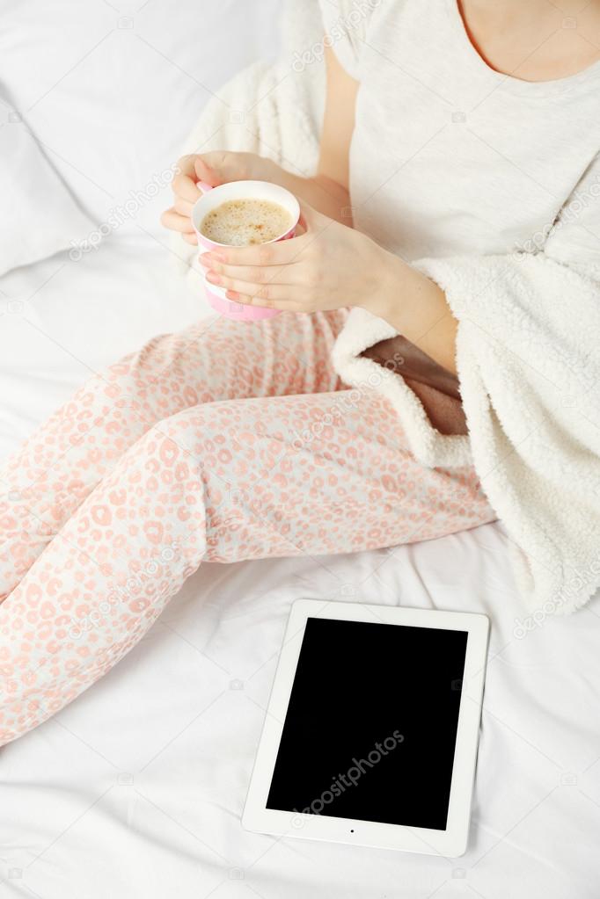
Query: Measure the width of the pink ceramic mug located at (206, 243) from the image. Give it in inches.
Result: 3.3 in
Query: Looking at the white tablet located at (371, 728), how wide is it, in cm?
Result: 18.7 cm
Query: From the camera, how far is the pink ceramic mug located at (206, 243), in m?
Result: 1.141 m
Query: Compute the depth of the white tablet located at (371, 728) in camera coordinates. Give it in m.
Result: 1.206 m
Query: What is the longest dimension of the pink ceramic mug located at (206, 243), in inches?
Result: 4.6 in
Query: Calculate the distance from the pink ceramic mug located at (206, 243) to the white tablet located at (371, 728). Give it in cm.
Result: 43.9 cm
